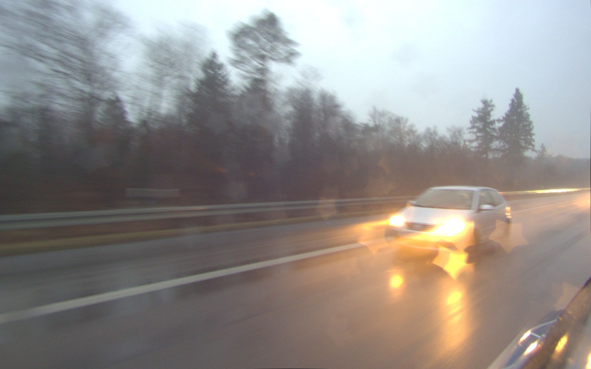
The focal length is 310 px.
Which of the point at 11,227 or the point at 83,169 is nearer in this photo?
the point at 11,227

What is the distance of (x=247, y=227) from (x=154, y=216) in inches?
113

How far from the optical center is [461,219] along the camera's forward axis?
6.13 m

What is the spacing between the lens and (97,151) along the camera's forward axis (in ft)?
97.7

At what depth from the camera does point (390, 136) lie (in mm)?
71123

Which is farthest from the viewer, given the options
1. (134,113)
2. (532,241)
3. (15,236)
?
(134,113)

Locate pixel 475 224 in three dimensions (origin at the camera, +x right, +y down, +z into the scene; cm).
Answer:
(372, 85, 619)

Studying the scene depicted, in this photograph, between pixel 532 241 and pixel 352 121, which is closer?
pixel 532 241

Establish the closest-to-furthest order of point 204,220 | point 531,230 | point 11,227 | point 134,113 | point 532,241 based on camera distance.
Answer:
point 11,227 < point 532,241 < point 531,230 < point 204,220 < point 134,113

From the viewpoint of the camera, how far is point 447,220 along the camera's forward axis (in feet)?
20.4

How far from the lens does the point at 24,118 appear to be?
23909 millimetres

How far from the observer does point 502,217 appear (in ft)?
23.6

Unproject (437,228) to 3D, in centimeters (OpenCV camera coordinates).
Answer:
(301, 95, 629)

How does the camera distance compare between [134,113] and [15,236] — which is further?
[134,113]

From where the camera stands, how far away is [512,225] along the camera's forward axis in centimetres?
783

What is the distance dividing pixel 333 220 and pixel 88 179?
79.7 ft

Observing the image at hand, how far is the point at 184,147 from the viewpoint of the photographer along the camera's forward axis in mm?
33090

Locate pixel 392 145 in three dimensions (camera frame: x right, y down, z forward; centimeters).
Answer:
(2362, -790, 7124)

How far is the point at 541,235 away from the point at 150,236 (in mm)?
10904

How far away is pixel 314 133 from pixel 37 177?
36.2 meters

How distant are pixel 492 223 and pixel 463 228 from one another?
103cm

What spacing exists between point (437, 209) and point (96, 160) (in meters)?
29.3

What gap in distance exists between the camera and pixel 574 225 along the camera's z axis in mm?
10832
